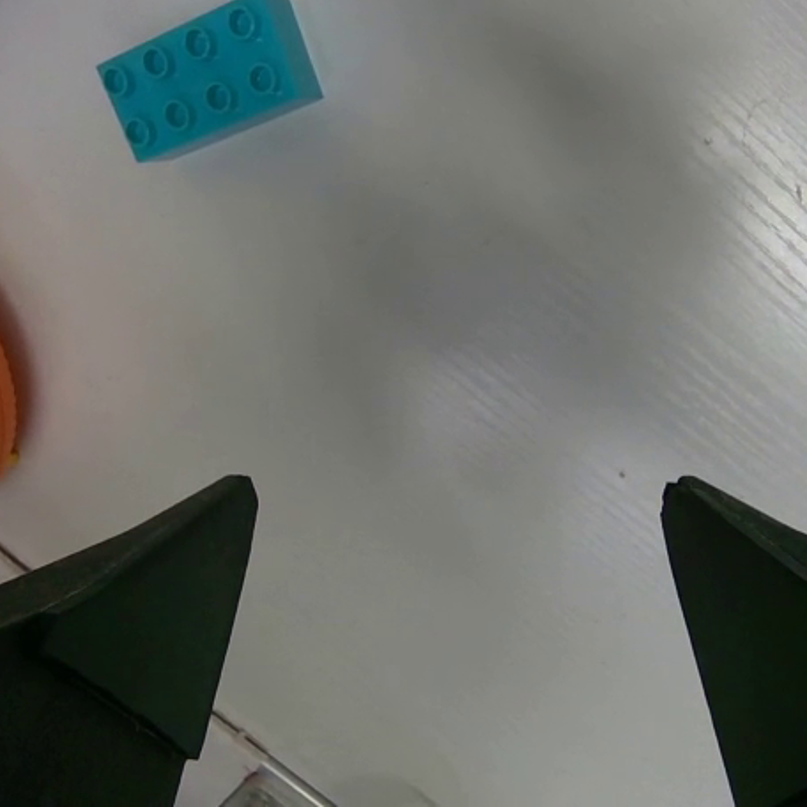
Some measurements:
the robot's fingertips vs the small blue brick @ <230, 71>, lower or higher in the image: lower
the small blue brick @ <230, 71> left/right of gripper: left
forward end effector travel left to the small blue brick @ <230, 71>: 13.1 centimeters
